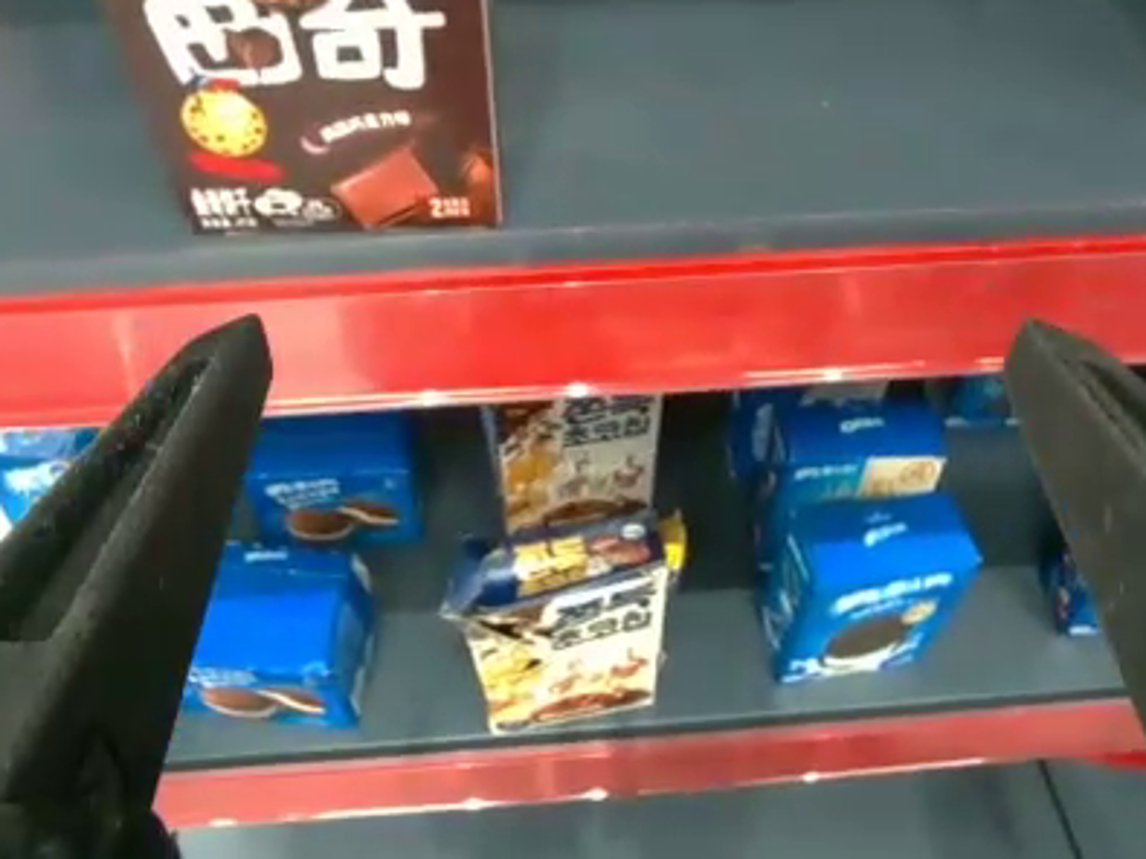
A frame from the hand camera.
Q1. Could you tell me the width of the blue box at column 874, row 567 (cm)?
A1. 11.9 cm

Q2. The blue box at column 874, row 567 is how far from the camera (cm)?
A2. 52.1 cm

